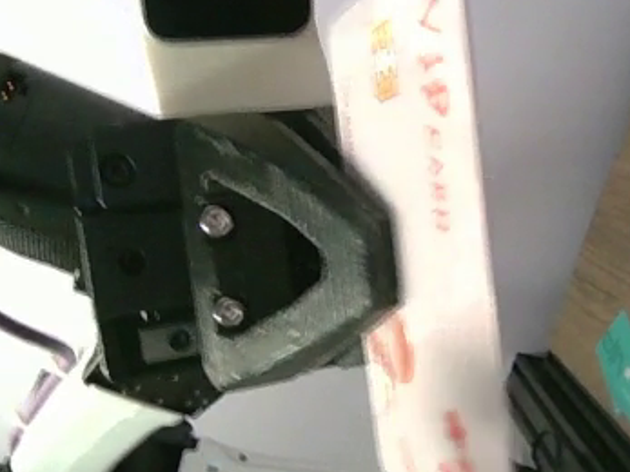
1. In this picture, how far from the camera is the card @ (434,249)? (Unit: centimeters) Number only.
9.7
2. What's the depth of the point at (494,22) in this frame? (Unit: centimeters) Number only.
74.2
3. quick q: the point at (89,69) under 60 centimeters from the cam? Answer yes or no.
No
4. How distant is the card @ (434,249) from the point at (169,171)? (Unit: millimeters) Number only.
95
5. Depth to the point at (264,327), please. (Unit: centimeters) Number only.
14.9
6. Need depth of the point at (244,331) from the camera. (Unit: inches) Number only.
6.6
